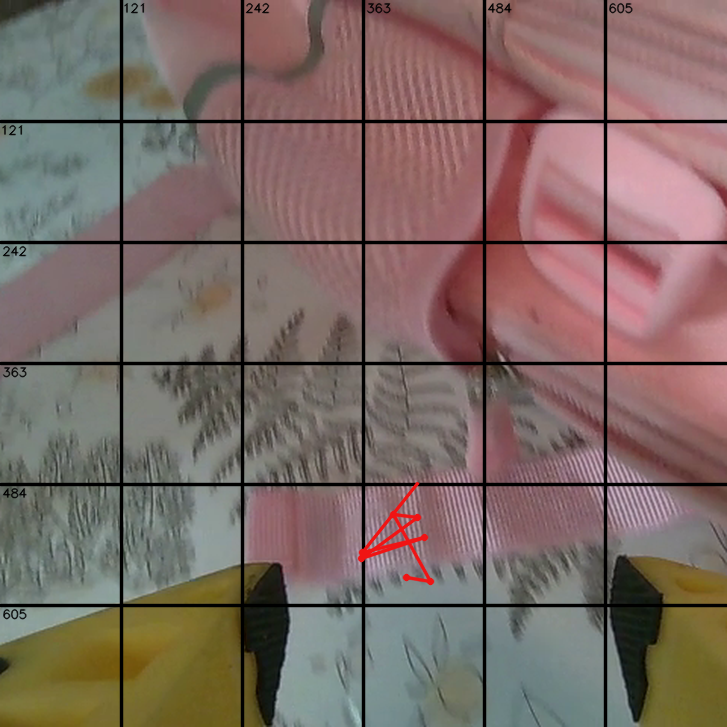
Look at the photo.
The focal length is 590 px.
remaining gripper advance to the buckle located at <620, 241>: 0.023 m
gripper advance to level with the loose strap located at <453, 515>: 0.056 m
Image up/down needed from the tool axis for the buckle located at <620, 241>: up
